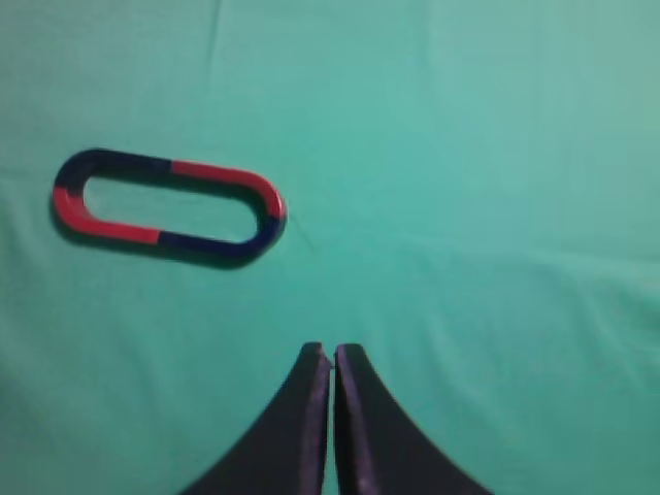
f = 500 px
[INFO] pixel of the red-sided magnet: (73, 205)
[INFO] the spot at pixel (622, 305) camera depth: 0.37 m.
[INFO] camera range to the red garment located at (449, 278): Not in this picture.
